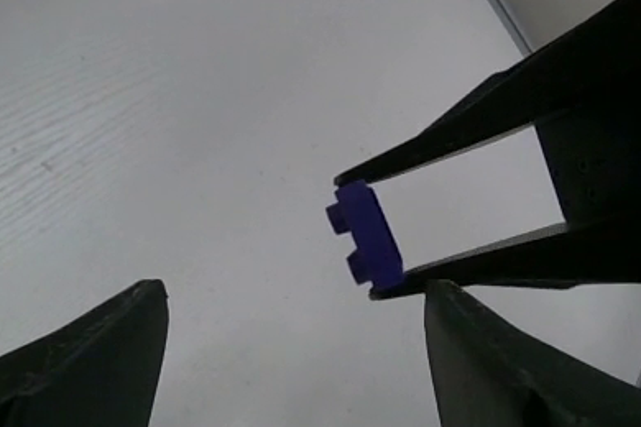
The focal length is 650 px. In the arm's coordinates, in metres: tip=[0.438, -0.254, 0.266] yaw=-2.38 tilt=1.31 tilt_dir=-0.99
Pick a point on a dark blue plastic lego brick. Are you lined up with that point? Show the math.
Dark blue plastic lego brick: pixel (375, 263)
Going straight down, the gripper lands at: (48, 393)
Gap right in the picture ≈ 0.036 m
Gap up in the picture ≈ 0.016 m
Picture right, in the arm's axes = (cos(yaw), sin(yaw)) = (cos(-2.38), sin(-2.38)) = (-0.724, -0.690)
Picture up, in the arm's axes = (-sin(yaw), cos(yaw)) = (0.690, -0.724)
Move = gap right × picture right + gap up × picture up = 0.036 × (-0.724, -0.690) + 0.016 × (0.690, -0.724) = (-0.015, -0.036) m
Goal = tip + move = (0.438, -0.254) + (-0.015, -0.036) = (0.423, -0.290) m
Distance to move = √((-0.015)² + (-0.036)²) = 0.039 m
Lined up (within 0.02 m)? 0.039 ≥ 0.02, so no
